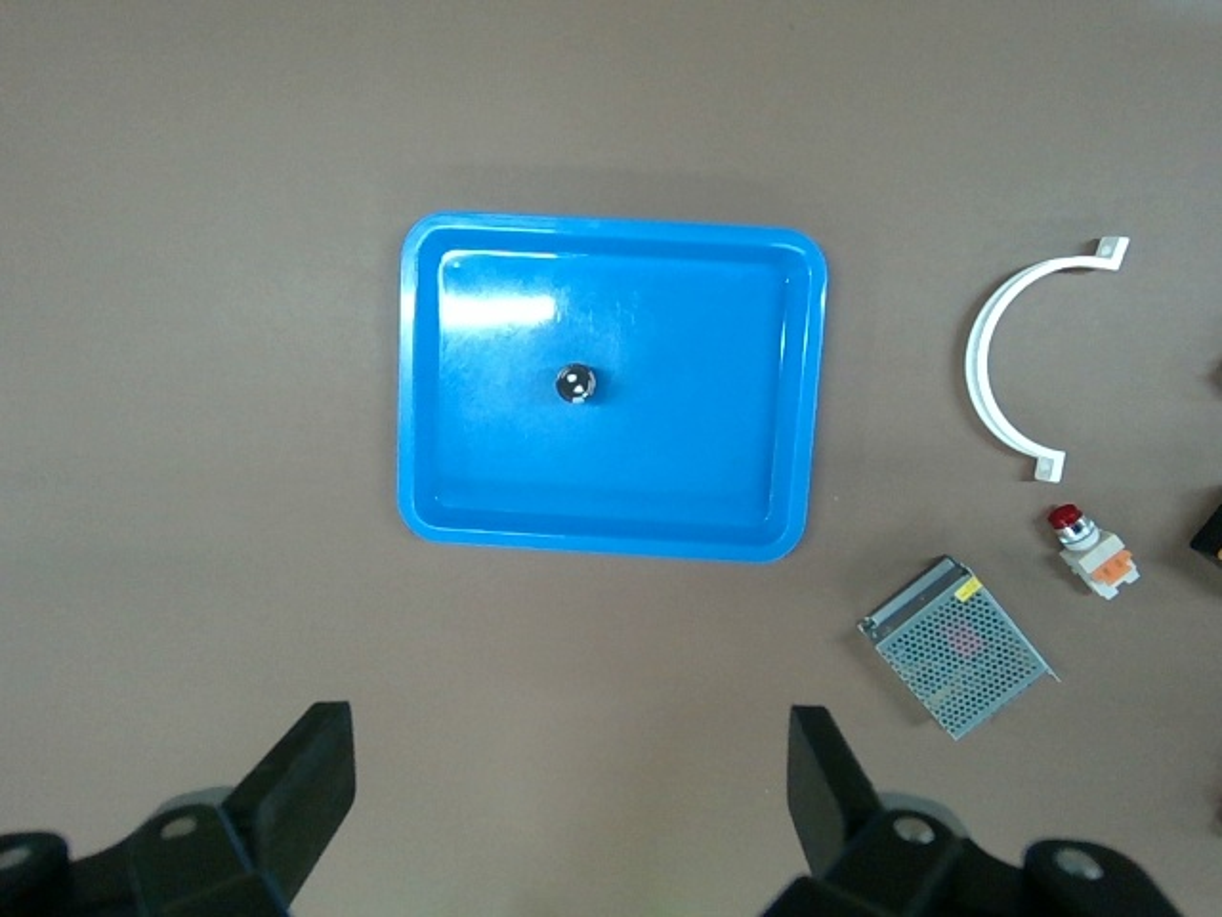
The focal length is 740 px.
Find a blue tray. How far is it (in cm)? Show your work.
Pixel: (611, 533)
Endpoints: (399, 376), (818, 398)
Size in the image = √((818 - 399)² + (398 - 376)²) = 420 px
True size ≈ 33.5 cm
Depth = focal length · true size / size in the image = 740 · 33.5 / 420 = 59.0 cm
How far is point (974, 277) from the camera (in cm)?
59.6
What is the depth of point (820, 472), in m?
0.622
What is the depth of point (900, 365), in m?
0.608
